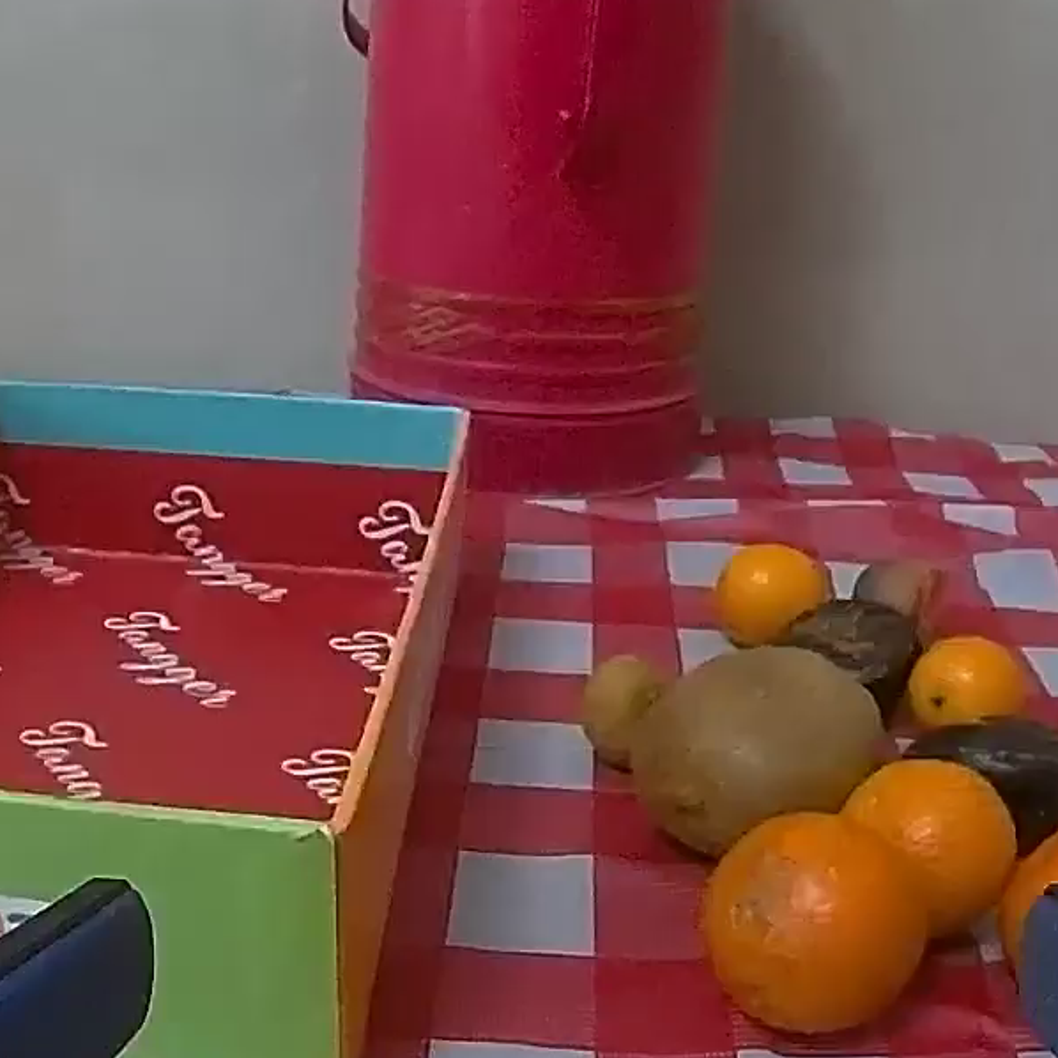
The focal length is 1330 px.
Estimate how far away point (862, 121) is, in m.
0.61
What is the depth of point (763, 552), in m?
0.40
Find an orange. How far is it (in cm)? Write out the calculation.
Location: (812, 920)
Endpoints: (734, 1003), (889, 848)
Span in pixels = √((889 - 734)² + (1003 - 848)²) = 219 px
Physical span ≈ 4.0 cm
Depth = focal length × physical span / span in pixels = 1330 × 4.0 / 219 = 24.3 cm
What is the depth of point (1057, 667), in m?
0.40
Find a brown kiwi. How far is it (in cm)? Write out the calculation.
Location: (763, 729)
Endpoints: (633, 786), (872, 697)
Span in pixels = √((872 - 633)² + (786 - 697)²) = 255 px
Physical span ≈ 5.6 cm
Depth = focal length × physical span / span in pixels = 1330 × 5.6 / 255 = 29.2 cm
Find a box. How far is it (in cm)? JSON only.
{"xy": [55, 634], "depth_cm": 36.6}
